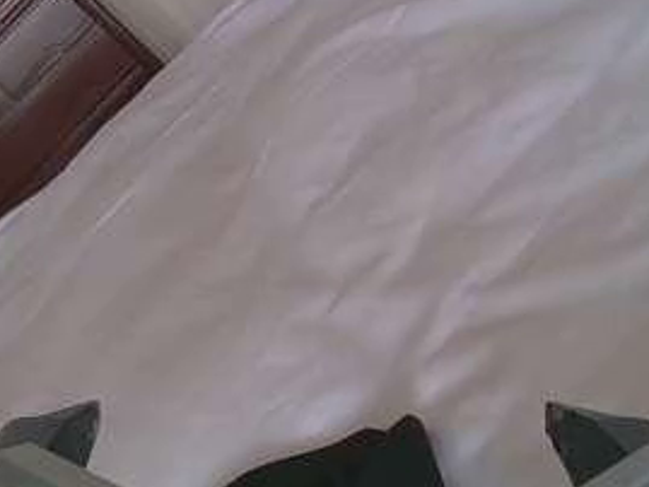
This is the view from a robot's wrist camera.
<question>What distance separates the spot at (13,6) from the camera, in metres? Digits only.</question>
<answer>2.764</answer>
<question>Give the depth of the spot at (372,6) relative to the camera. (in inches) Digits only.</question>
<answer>31.3</answer>
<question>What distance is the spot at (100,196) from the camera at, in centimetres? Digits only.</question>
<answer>107.3</answer>
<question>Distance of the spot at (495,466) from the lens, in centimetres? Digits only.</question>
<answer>35.5</answer>
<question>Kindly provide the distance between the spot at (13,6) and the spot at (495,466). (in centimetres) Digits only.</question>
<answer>272.4</answer>
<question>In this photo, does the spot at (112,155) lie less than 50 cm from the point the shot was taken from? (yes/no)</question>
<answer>No</answer>
